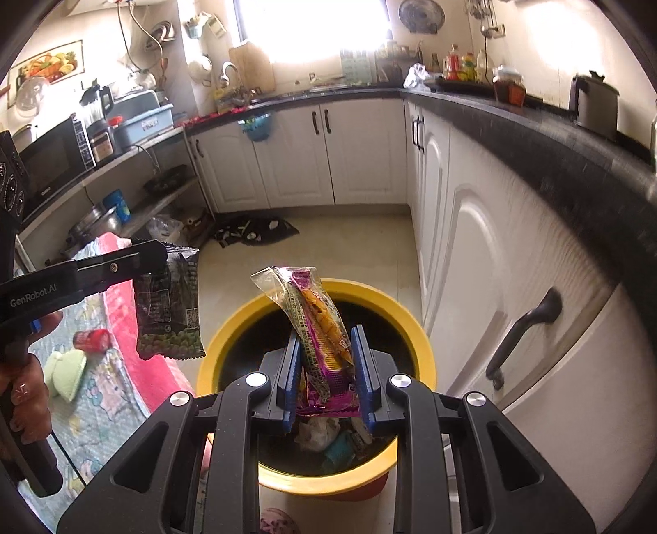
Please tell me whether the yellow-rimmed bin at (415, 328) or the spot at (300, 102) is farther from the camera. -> Farther: the spot at (300, 102)
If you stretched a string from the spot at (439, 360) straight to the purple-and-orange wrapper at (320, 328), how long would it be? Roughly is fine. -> approx 45 centimeters
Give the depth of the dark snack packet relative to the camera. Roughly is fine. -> I'd say 13 centimeters.
